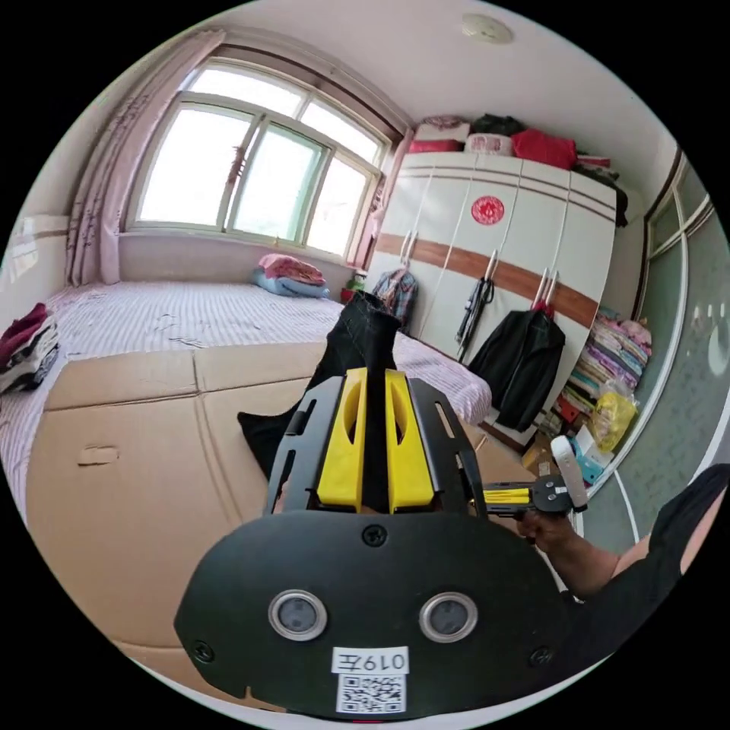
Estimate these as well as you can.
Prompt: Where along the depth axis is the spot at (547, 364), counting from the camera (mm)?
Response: 1557 mm

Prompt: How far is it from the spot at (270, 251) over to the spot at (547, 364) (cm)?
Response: 320.6 cm

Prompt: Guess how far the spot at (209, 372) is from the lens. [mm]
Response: 577 mm

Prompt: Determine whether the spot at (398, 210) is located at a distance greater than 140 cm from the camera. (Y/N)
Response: Y

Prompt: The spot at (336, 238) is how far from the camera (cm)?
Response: 309.4 cm

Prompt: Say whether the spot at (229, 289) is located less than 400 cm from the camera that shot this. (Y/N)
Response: Y

